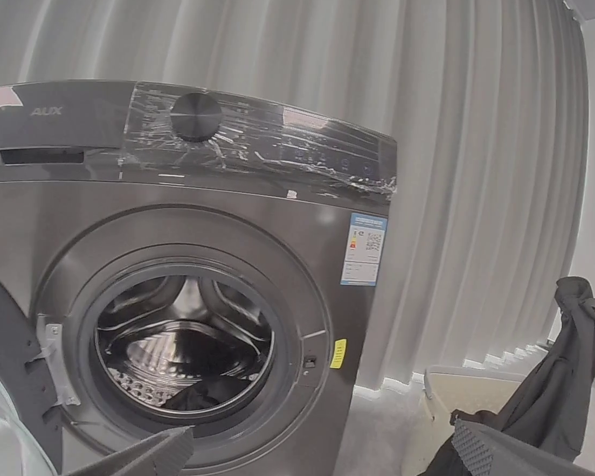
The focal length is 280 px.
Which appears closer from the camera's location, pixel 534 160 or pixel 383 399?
pixel 383 399

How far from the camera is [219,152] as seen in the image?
32.7cm

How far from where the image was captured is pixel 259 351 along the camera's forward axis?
0.705 meters

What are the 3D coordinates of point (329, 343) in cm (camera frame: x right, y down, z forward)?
(5.0, 17.0, 42.7)

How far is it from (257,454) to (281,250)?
1.226ft

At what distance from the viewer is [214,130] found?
0.317 m

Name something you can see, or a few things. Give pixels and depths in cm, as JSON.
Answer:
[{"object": "dark cloth", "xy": [200, 397], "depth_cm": 49.7}]

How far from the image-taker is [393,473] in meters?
0.613

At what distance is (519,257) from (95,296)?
173.1 centimetres

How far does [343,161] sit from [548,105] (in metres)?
1.777

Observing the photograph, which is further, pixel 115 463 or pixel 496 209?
pixel 496 209

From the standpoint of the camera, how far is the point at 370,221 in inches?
16.43

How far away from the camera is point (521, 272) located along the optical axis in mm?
1327

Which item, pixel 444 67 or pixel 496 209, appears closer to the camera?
pixel 444 67

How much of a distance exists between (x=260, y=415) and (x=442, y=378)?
541 mm

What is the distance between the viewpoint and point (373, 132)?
0.407 meters

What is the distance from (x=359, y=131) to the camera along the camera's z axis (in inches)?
15.65

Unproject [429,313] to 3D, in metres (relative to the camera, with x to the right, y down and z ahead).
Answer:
(0.545, 0.299, 1.052)
